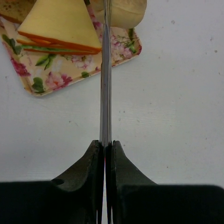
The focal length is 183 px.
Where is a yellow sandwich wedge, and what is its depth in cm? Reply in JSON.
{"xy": [58, 23], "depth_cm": 25.6}
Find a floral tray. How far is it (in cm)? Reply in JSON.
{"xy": [61, 77], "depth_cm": 30.5}
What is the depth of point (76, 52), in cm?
29.2
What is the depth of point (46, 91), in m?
0.294
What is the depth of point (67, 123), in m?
0.303
